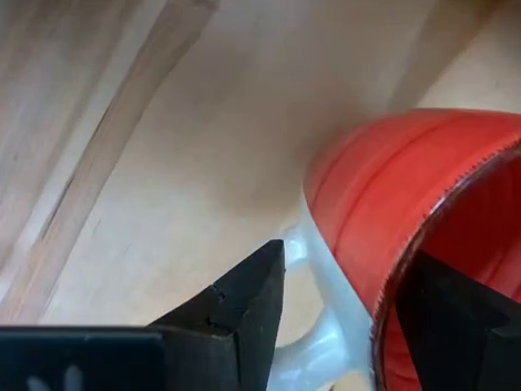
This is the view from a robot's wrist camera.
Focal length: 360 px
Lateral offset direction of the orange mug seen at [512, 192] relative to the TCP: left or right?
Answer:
My answer: right.
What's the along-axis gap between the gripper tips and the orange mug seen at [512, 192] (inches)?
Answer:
I'd say 0.9in.
